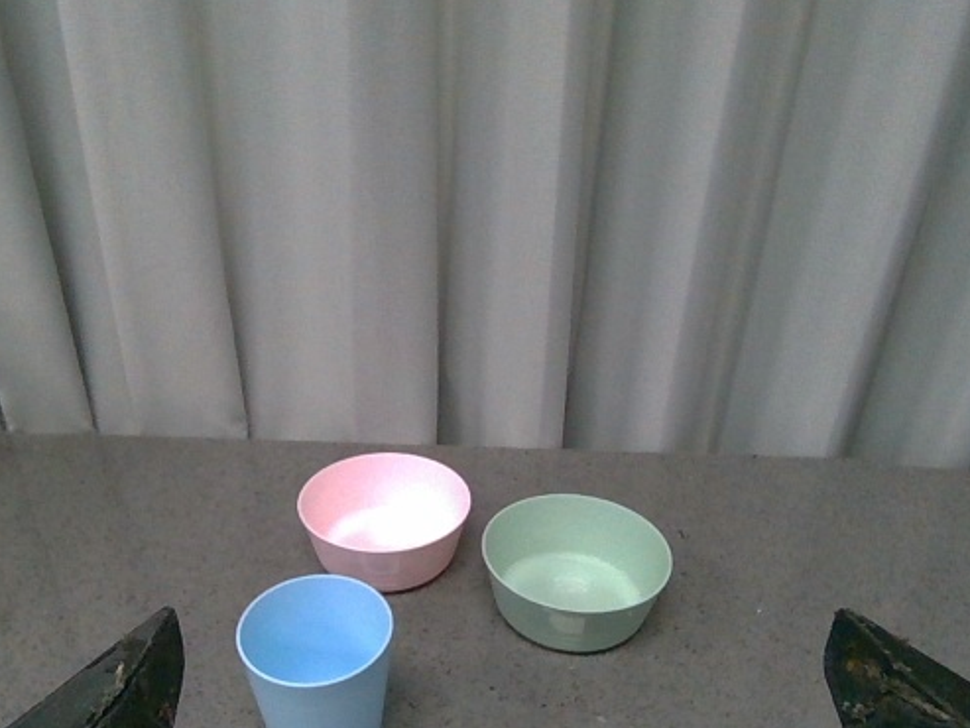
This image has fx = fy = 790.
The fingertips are 28 centimetres off the table.
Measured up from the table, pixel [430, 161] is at 24 centimetres.
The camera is 35 centimetres above the table.
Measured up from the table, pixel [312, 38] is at 32 centimetres.
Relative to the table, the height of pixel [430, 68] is 31 centimetres.
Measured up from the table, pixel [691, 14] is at 34 centimetres.
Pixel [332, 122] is 27 centimetres above the table.
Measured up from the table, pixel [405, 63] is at 31 centimetres.
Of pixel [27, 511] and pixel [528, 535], pixel [27, 511] is lower.
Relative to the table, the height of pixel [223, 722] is 0 centimetres.
